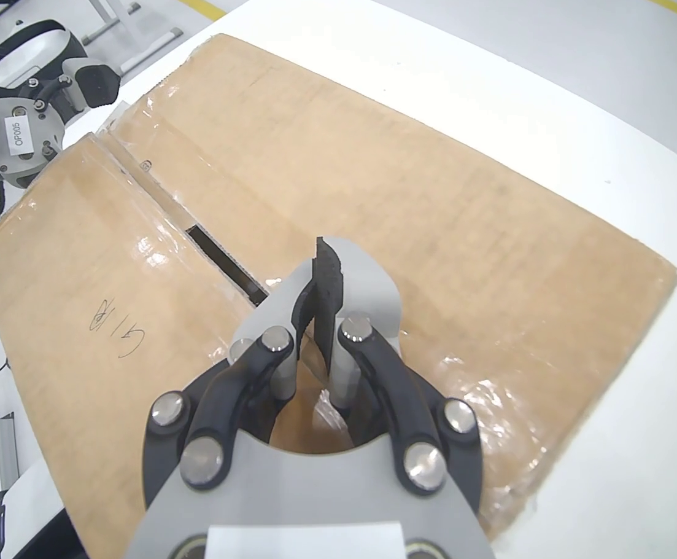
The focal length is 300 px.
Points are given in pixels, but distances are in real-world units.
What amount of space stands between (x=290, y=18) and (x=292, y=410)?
614mm

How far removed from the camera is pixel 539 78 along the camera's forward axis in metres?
0.340

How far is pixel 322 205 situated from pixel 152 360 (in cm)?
10.6

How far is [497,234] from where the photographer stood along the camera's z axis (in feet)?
0.405

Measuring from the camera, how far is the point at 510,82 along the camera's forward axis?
34.6 cm

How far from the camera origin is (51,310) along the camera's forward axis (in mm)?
145

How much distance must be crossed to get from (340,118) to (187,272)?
117 millimetres

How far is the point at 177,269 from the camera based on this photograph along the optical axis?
14.1 centimetres

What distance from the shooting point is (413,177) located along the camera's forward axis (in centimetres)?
13.9

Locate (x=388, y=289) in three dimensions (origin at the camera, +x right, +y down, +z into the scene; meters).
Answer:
(0.014, 0.003, 0.091)

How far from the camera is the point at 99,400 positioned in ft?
0.415

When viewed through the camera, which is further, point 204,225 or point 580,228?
point 204,225

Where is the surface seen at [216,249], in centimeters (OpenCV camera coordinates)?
(-6.3, -1.4, 14.5)

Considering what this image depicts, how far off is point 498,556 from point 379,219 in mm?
264

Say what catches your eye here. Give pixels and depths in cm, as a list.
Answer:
- pen scribble (119, 326): 13.6 cm

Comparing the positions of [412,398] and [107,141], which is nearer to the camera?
[412,398]

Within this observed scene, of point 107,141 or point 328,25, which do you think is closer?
point 107,141

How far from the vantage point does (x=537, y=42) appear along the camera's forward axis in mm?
1155
